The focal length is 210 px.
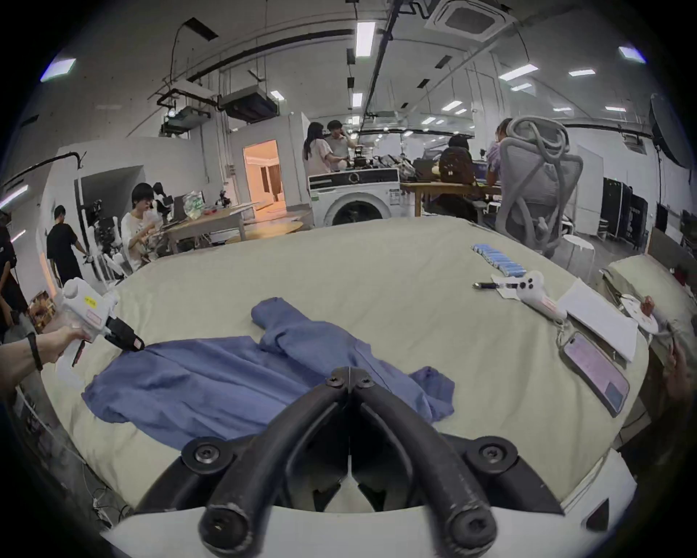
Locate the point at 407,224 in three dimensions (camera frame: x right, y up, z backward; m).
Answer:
(0.272, 0.249, -0.898)

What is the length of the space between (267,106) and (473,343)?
20.846ft

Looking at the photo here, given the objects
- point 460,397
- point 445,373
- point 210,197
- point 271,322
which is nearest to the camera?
point 460,397

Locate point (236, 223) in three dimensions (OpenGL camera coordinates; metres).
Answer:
(-0.749, 0.372, -1.219)

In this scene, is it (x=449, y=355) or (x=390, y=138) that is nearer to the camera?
(x=449, y=355)

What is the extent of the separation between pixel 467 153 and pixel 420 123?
7272mm

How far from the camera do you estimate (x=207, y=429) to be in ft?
0.440

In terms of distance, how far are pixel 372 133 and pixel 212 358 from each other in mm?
8251

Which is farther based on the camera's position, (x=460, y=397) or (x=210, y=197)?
(x=210, y=197)

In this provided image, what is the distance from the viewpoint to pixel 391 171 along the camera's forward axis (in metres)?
1.191

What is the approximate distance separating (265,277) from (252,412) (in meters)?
0.420

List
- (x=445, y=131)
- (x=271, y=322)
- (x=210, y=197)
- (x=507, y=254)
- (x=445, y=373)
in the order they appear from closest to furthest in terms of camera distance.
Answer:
1. (x=445, y=373)
2. (x=271, y=322)
3. (x=507, y=254)
4. (x=210, y=197)
5. (x=445, y=131)

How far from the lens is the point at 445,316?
31.5cm

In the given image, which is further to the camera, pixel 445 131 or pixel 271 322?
pixel 445 131

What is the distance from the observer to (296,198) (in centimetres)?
572.3

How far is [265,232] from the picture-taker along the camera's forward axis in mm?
1706

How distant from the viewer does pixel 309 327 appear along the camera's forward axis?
26.4 cm

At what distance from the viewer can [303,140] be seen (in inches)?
195.15

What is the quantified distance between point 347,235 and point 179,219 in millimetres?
1402

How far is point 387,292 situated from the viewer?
1.316 ft

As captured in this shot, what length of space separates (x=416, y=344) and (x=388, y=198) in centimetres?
117.9

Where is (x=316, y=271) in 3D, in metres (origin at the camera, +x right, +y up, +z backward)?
(-0.083, 0.021, -0.531)

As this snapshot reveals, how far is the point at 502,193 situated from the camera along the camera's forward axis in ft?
2.705
